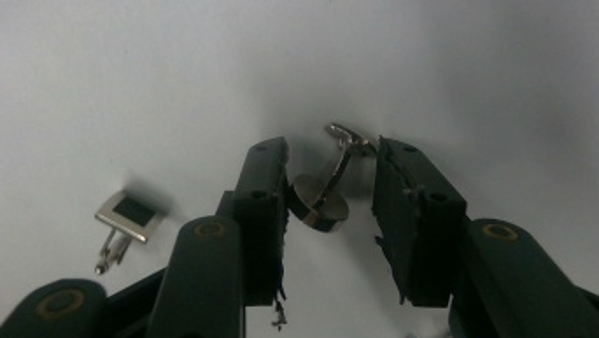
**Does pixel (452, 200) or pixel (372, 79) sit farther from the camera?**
pixel (372, 79)

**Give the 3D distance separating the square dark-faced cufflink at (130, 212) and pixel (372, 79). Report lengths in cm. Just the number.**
8.0

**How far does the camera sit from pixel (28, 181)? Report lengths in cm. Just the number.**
11.8

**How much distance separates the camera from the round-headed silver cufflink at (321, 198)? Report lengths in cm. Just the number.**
9.4

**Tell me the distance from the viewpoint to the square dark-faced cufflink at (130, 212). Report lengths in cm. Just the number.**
11.3

